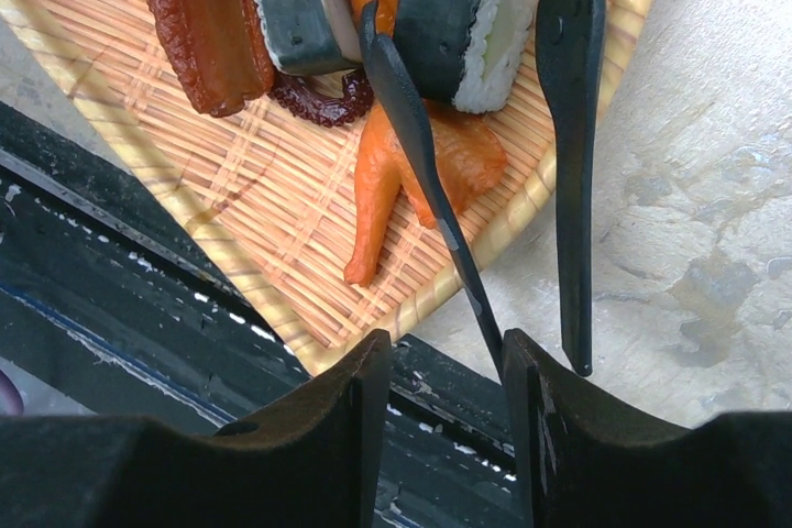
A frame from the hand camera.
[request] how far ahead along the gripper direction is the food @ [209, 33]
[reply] 59 millimeters
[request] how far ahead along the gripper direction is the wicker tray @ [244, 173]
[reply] 71 millimeters
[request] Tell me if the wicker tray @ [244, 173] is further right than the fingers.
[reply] no
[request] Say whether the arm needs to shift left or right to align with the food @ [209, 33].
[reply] left
